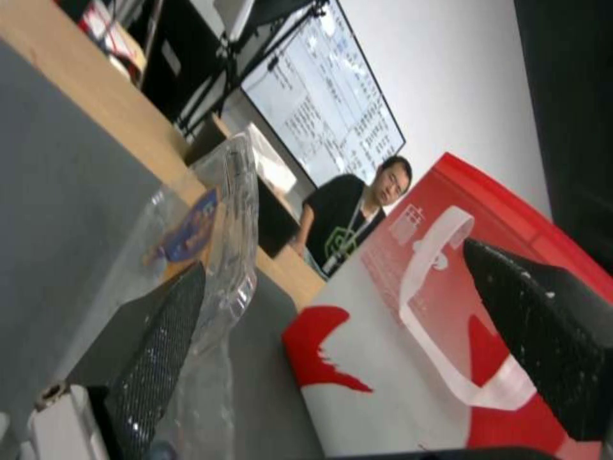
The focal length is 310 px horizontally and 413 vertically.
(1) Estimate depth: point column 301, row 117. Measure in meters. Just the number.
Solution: 2.56
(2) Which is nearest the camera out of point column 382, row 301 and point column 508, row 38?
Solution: point column 382, row 301
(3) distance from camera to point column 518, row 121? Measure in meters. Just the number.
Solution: 3.34
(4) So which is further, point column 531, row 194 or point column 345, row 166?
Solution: point column 531, row 194
